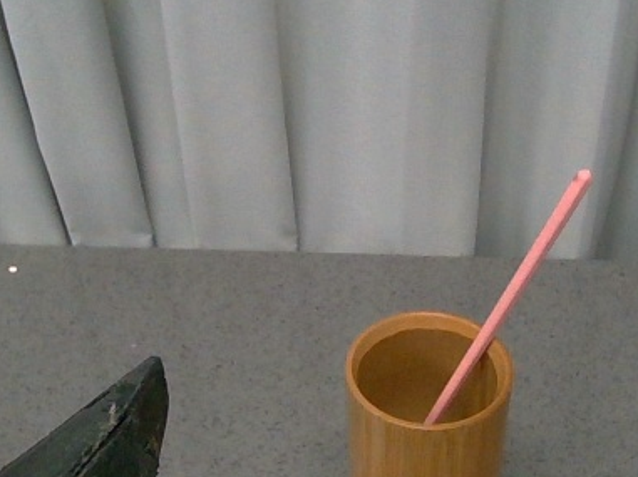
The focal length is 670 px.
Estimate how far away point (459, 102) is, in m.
0.55
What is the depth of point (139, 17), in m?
0.54
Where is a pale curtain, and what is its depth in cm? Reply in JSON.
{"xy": [340, 17], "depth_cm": 53.0}
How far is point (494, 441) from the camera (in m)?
0.30
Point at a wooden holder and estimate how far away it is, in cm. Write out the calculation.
Location: (431, 459)
Edge pixels: (350, 452), (501, 452)
Size in the image = 501 - 350 = 151 px
Physical size ≈ 7.1 cm
Depth = focal length · physical size / size in the image = 670 · 7.1 / 151 = 31.5 cm
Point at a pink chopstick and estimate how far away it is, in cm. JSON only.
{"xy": [506, 298], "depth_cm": 32.1}
